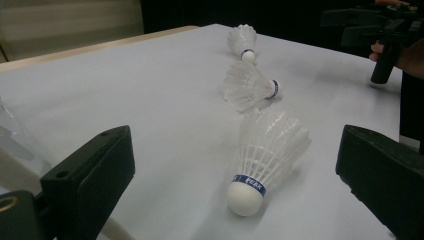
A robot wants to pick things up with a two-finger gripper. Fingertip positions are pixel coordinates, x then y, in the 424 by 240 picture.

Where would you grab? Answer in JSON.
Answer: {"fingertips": [[228, 125], [311, 167]]}

